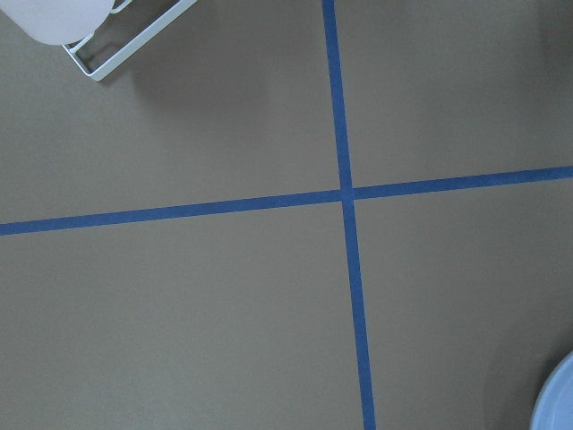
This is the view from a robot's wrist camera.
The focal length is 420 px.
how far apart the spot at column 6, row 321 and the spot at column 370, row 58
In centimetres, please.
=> Just about 38.7 centimetres.
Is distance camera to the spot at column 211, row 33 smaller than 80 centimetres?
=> yes
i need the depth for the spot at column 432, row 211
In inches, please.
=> Roughly 13.5 inches.
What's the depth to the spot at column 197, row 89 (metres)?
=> 0.353 metres.
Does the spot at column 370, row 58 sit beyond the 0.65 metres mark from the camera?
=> no
